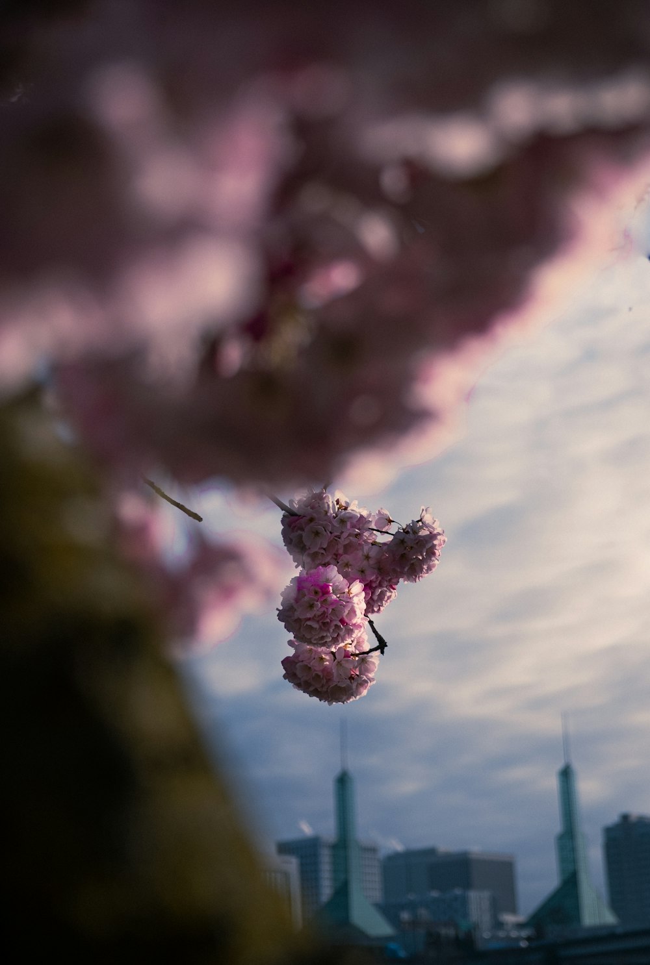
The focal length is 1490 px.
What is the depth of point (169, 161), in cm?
116.4
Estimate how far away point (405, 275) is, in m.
1.19
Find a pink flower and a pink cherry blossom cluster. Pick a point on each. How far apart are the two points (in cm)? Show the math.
Pink flower: at (331, 670), depth ≈ 143.0 cm
Pink cherry blossom cluster: at (346, 588), depth ≈ 142.7 cm
Offset across the image ≈ 8.0 cm
Depth offset = 143.0 - 142.7 = 0.3 cm
Total distance = √(offset across the image² + depth offset²) = √(8.0² + 0.3²) = 8.0 cm
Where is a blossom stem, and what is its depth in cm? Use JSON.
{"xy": [172, 501], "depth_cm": 126.3}
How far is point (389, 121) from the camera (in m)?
1.17
